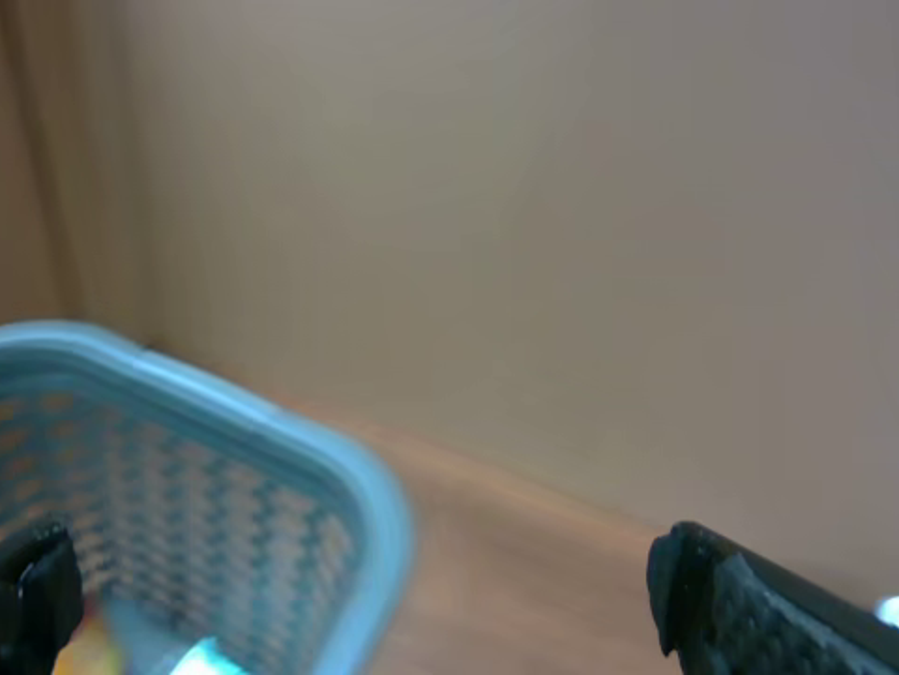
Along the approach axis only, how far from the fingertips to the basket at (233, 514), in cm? Approximately 22.5 cm.
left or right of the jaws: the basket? Left.
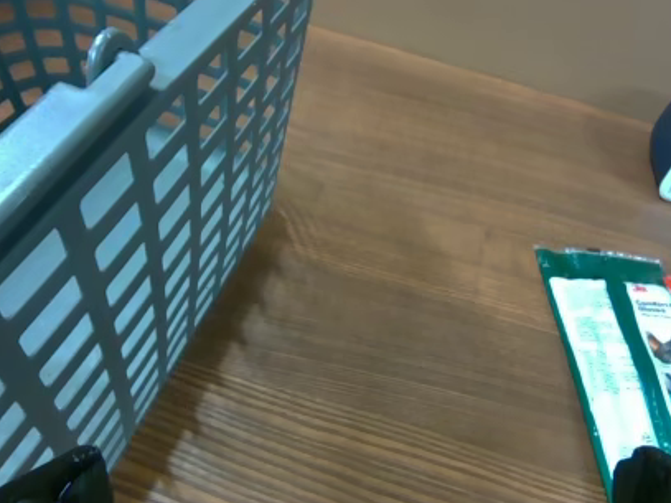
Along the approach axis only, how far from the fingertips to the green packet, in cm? Approximately 27.5 cm.
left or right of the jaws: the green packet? Right.
